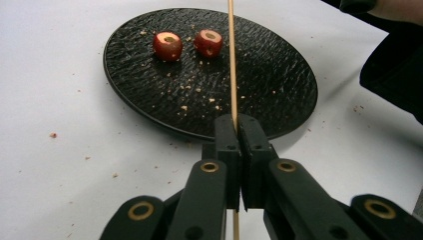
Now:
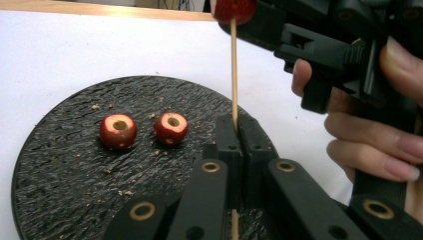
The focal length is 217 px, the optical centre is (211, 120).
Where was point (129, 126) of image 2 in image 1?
[176, 39]
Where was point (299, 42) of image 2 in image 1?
out of view
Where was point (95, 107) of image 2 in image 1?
[142, 33]
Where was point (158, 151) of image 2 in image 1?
[201, 61]
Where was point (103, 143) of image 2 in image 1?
[157, 57]
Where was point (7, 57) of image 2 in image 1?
[55, 9]
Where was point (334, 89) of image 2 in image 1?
out of view
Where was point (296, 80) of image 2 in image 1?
out of view
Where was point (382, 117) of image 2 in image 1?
out of view
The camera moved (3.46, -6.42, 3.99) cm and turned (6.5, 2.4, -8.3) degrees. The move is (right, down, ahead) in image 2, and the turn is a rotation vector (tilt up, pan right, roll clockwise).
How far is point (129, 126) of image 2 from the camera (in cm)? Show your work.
Match in image 1: (176, 39)
Lens distortion: small
With the camera's turn undone = (176, 39) rotated by (-6.5, -2.4, 8.3) degrees = (178, 61)
Shift in y = 61 - 126 = -65 px
Pixels from centre = 61 - 120 = -59 px
Depth = (focal length * move down - pixels from centre * move ahead) / shift = (217 * (-6.42) - (-59) * 3.99) / (-65) = (-1393.14 - (-235.41)) / (-65) = -1157.73 / (-65) = 17.8 cm
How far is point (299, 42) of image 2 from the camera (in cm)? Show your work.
Match in image 1: out of view, so can't triangulate
Depth: about 14.7 cm
